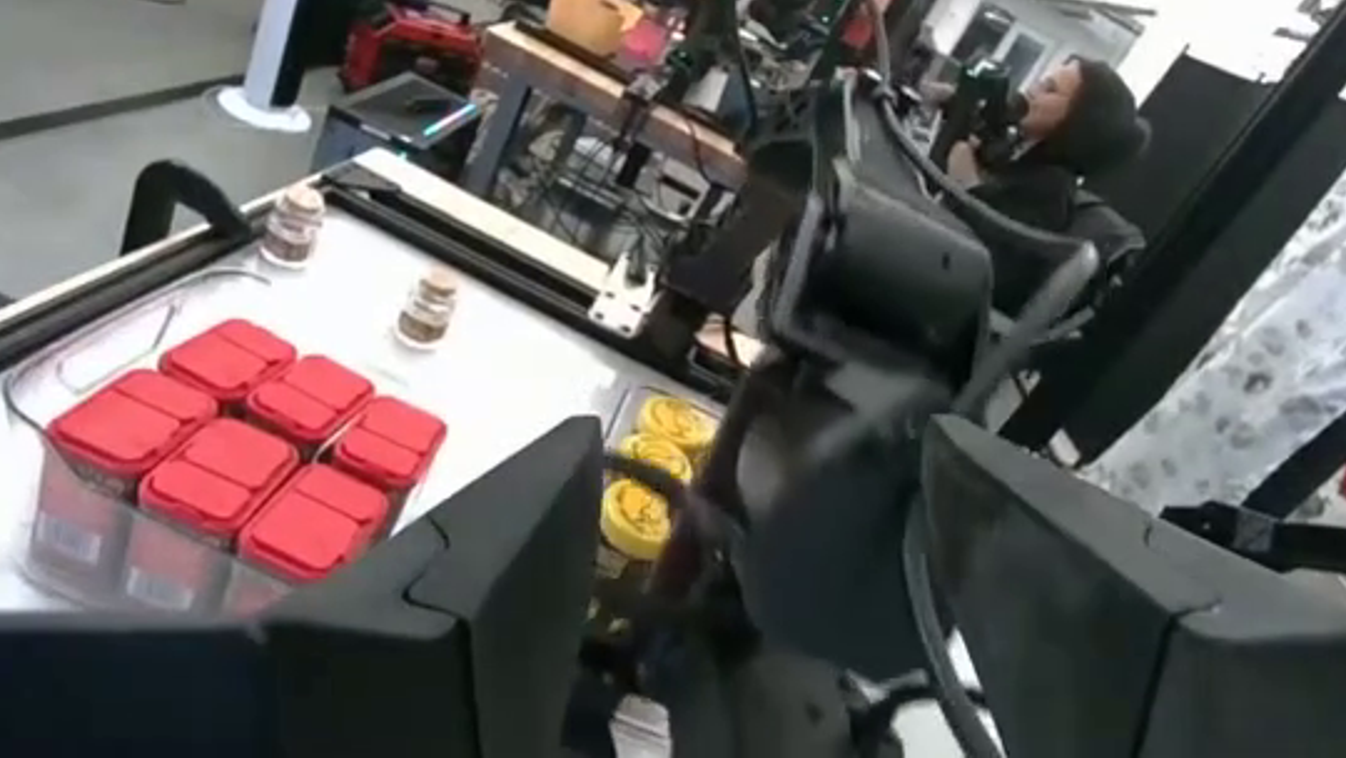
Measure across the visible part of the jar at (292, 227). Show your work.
True span: about 7.1 cm
Endpoints: (280, 265), (306, 187)
Apparent span = sqrt((306 - 280)^2 + (265 - 187)^2) = 82 px
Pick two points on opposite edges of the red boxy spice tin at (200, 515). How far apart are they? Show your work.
True span: about 4.8 cm
Endpoints: (142, 480), (234, 536)
Apparent span = sqrt((234 - 142)^2 + (536 - 480)^2) = 108 px
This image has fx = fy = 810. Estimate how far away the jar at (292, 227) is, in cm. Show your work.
Depth = focal length * true span / apparent span = 810 * 7.1 / 82 = 70.1 cm
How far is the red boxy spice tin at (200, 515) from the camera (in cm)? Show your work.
Depth = focal length * true span / apparent span = 810 * 4.8 / 108 = 36.0 cm
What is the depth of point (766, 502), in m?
0.219
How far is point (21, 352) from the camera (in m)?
0.485
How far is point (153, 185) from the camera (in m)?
0.662
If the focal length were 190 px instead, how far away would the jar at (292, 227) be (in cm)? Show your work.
Depth = focal length * true span / apparent span = 190 * 7.1 / 82 = 16.5 cm
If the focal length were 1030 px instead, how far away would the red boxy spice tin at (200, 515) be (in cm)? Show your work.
Depth = focal length * true span / apparent span = 1030 * 4.8 / 108 = 45.8 cm
